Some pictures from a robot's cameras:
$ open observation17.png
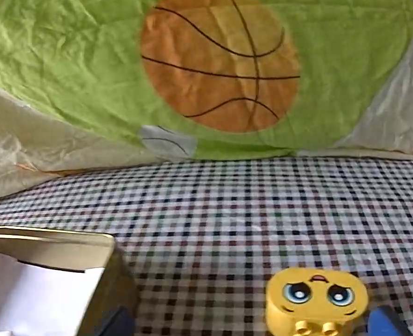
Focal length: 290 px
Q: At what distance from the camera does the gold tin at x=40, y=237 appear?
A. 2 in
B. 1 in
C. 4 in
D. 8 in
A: D
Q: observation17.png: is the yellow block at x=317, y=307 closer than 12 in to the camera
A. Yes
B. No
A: A
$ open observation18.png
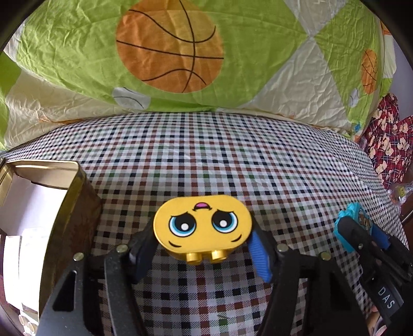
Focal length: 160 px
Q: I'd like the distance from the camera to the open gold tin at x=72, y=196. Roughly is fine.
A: 3 in
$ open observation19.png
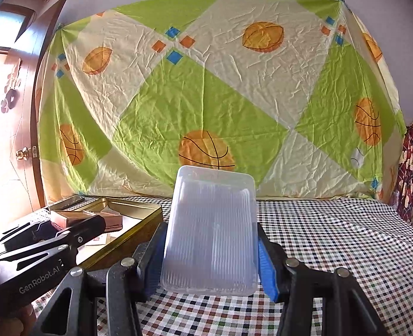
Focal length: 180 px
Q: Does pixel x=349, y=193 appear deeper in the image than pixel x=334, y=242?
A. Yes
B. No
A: A
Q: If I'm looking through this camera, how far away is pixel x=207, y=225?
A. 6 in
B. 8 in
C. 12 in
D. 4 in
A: D
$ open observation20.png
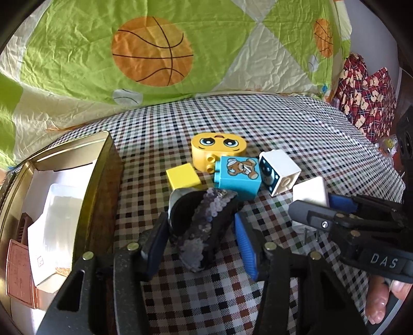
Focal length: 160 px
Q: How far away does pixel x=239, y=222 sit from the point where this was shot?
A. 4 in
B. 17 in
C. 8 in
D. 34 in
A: A
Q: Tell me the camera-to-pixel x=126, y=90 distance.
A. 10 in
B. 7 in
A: A
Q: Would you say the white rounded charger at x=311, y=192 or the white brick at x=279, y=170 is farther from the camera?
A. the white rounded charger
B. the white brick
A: B
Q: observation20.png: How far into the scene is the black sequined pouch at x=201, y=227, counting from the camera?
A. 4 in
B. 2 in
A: A
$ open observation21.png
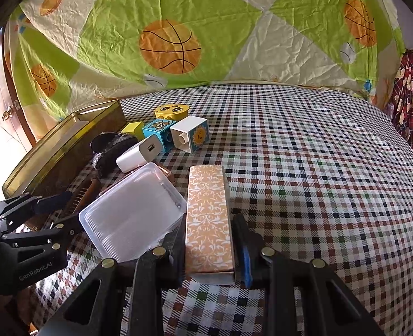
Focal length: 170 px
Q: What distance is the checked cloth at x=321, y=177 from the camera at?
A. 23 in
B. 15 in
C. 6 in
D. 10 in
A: C
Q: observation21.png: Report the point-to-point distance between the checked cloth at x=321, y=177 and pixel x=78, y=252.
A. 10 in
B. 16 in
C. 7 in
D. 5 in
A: A
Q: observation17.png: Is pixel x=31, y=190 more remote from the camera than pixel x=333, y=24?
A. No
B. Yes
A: B
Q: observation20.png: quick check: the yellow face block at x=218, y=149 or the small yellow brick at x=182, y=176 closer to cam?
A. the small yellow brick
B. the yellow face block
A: A
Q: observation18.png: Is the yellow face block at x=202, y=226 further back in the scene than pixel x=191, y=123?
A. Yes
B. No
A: B
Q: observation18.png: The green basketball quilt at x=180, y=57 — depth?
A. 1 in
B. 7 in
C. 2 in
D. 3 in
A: B
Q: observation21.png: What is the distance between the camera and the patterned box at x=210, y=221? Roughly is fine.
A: 3 in
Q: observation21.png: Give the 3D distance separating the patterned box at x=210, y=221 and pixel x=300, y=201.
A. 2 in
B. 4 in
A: B
